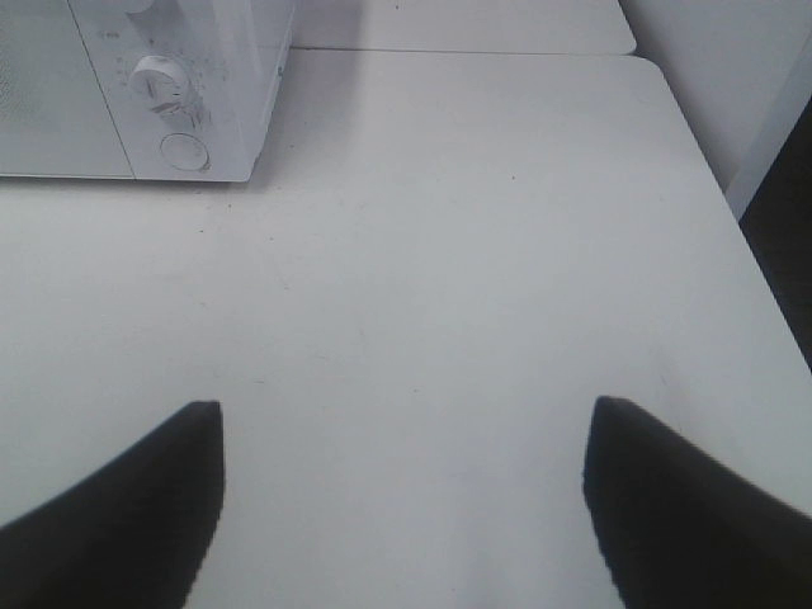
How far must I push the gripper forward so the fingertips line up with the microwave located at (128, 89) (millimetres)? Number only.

373

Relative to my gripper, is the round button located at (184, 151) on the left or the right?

left

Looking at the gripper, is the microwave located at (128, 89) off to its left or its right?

left

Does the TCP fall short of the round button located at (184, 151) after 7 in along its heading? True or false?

true

